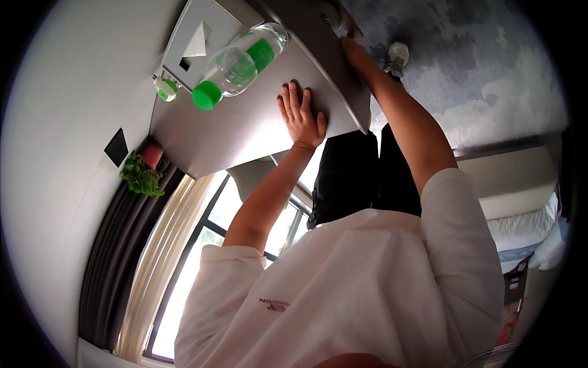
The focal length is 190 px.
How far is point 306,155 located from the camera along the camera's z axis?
45.3 centimetres

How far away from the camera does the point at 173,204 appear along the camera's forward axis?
1257 mm

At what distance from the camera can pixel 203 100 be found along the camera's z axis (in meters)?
0.185

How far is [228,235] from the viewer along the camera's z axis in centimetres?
34.2

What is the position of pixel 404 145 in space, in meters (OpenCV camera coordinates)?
(0.213, -0.055, 0.287)

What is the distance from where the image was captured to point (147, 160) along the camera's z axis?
2.858 ft

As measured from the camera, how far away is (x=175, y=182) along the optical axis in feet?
4.117

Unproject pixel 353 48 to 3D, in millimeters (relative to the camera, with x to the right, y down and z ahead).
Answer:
(160, -299, 351)

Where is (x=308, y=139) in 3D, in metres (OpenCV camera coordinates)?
(0.052, -0.083, 0.427)

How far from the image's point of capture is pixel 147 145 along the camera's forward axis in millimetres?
923

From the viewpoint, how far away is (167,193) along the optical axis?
119.3 cm

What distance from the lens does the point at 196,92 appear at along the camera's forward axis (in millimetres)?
179
